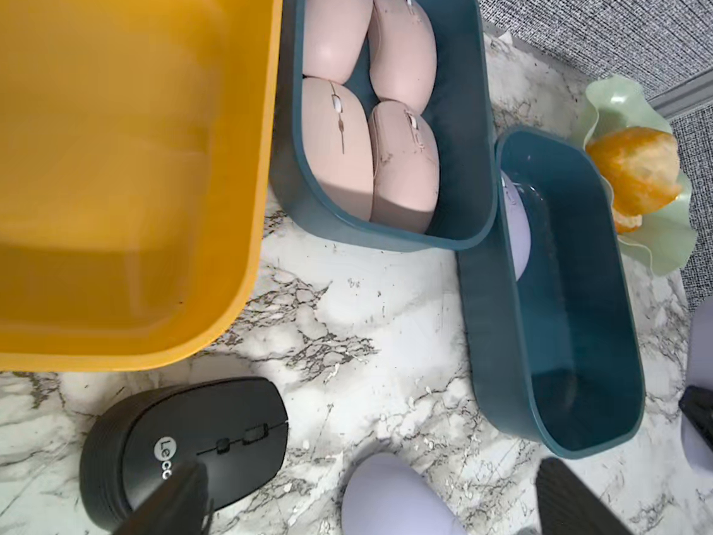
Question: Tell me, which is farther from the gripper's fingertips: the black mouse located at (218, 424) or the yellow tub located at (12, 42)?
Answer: The yellow tub.

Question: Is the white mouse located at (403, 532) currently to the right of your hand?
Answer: Yep.

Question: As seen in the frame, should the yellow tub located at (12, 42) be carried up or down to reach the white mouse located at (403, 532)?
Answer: Down.

